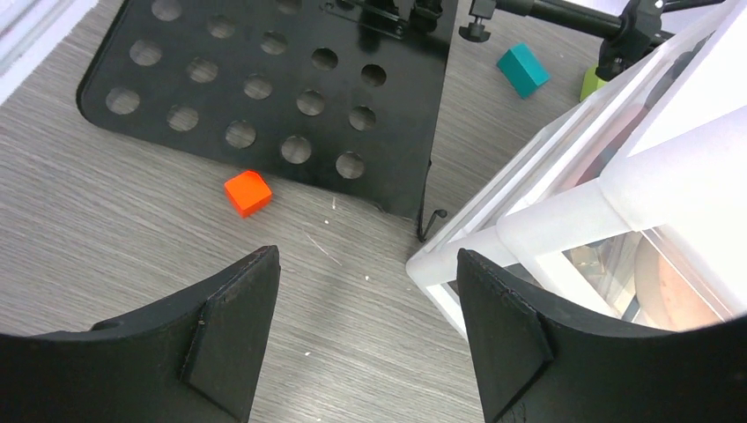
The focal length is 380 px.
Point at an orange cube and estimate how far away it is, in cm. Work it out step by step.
Pixel: (247, 192)
Edge pixels: (231, 202), (265, 182)
Size in the image = sqrt((265 - 231)^2 + (202 - 182)^2) = 39 px
True size: about 2.8 cm
Depth = focal length * true size / size in the image = 380 * 2.8 / 39 = 27.3 cm
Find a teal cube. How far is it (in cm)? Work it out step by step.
Pixel: (523, 70)
Edge pixels: (508, 50), (537, 88)
Size in the image = sqrt((537 - 508)^2 + (88 - 50)^2) = 48 px
True size: about 5.0 cm
Depth = focal length * true size / size in the image = 380 * 5.0 / 48 = 39.6 cm
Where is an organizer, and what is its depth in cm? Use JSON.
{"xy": [564, 220], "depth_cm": 16.1}
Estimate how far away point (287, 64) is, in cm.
31.0
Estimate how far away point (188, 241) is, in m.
0.275
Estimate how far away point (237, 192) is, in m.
0.272
